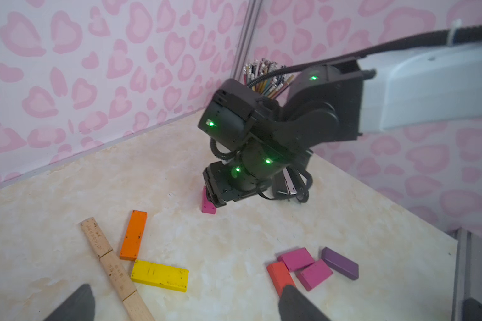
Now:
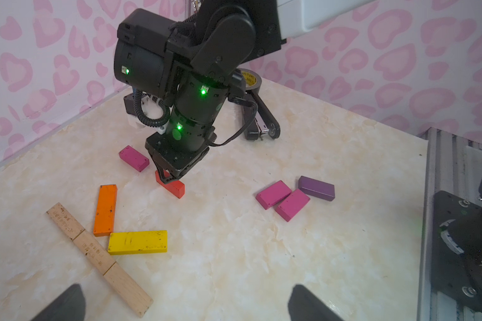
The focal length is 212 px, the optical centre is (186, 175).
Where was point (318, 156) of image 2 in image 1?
[343, 230]
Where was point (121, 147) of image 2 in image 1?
[156, 178]
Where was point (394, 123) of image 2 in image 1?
[421, 214]
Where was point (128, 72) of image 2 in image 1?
moved
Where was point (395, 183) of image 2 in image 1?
[421, 278]
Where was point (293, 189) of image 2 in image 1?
[316, 258]
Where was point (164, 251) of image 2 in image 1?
[183, 291]
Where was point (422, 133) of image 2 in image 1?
[451, 231]
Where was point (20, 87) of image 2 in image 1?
[83, 106]
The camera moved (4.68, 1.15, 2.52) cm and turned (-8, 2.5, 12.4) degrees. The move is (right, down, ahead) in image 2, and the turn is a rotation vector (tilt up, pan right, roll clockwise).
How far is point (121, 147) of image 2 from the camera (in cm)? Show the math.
Same point in image 1: (156, 178)
Lens distortion: small
Without the rotation = (156, 178) rotated by (8, -2.5, -12.4) degrees = (145, 156)
Shift in x = 145 − 121 = 24 px
Pixels from centre = 145 − 186 = -41 px
Depth = (focal length × move right − pixels from centre × move ahead) ÷ shift = (212 × 4.68 − (-41) × 2.52) ÷ 24 = (992.16 − (-103.32)) ÷ 24 = 1095.48 ÷ 24 = 45.6 cm
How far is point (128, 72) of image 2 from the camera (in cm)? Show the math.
Same point in image 1: it moved, so can't triangulate
Estimated depth ≈ 20.6 cm
